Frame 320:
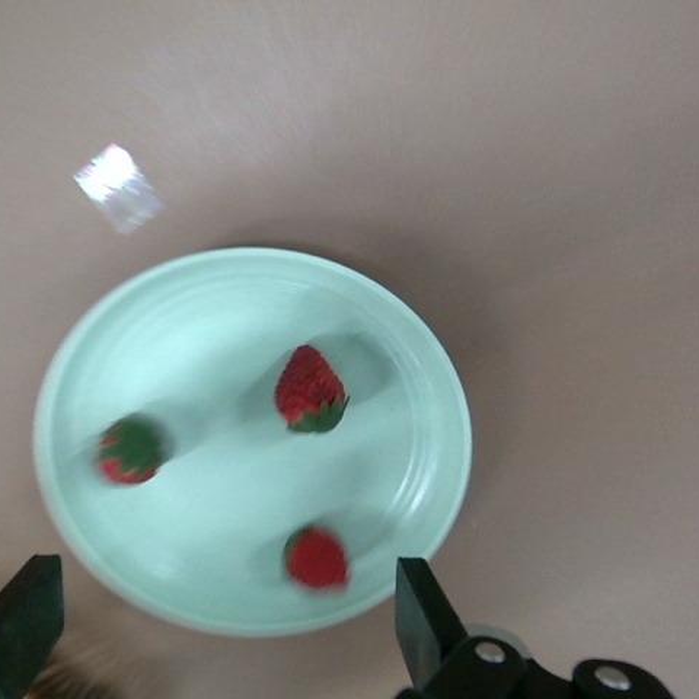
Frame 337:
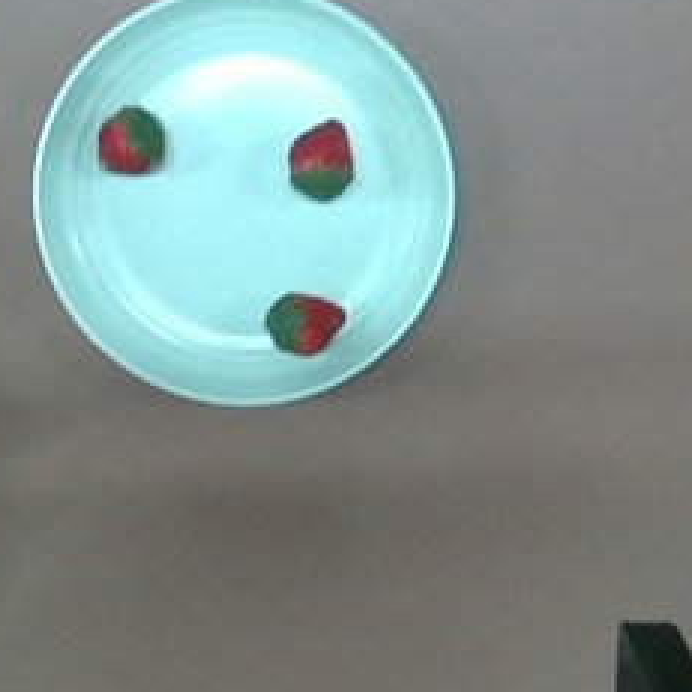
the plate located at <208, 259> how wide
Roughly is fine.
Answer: 20cm
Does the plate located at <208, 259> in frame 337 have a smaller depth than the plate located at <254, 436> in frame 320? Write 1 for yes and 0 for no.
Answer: 0
